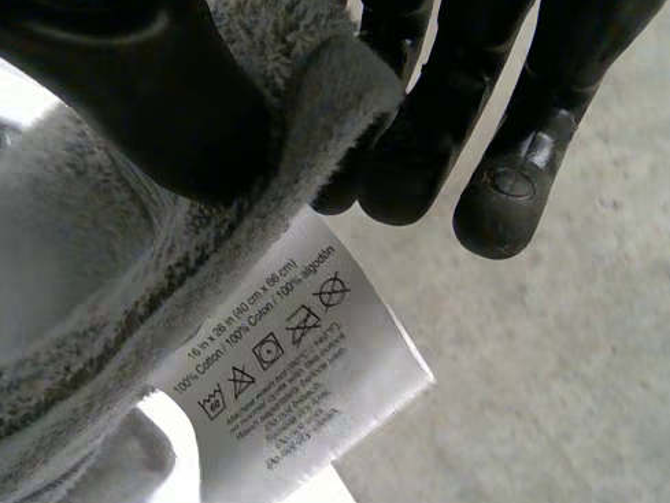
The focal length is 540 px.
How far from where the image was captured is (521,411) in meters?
0.776

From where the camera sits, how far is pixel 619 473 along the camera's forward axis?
726 mm

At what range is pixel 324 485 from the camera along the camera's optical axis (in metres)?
0.801

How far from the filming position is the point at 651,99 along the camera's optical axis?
0.760 m

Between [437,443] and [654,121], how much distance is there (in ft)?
1.822

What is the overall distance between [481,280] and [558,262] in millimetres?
110

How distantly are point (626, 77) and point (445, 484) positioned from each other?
2.121 feet

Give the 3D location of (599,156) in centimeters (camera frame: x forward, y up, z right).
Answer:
(77.6, 13.5, 37.8)

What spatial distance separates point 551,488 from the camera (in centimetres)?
75.3

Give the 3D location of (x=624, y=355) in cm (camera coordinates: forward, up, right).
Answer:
(73.9, -14.2, 39.5)

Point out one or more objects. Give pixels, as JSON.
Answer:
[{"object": "care label", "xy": [295, 370]}]

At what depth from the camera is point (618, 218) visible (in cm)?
76.0

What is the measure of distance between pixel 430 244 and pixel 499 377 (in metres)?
0.222

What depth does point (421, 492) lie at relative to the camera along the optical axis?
0.812 m

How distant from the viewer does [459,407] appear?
806mm
